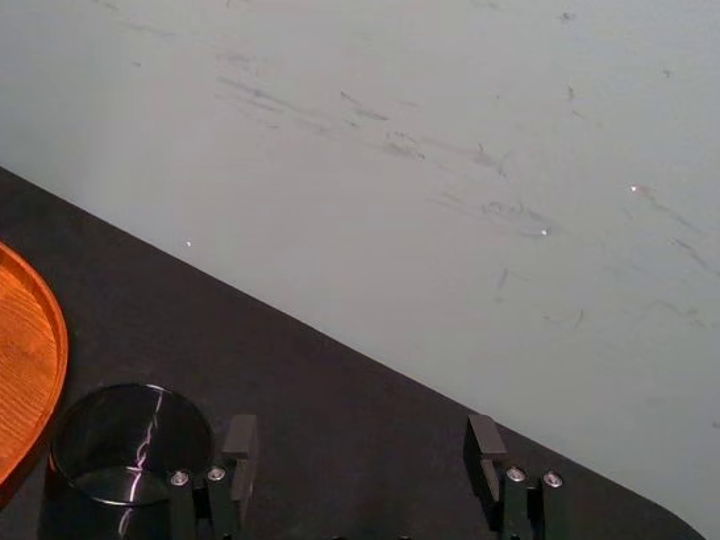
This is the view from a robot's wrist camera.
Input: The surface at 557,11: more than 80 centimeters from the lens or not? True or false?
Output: False
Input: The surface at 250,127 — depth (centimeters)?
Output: About 41.4 centimeters
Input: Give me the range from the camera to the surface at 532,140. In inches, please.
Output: About 14.3 inches
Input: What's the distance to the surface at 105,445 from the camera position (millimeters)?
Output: About 250 millimeters
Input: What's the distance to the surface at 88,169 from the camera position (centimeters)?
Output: About 47.0 centimeters
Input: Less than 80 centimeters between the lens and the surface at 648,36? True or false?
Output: True
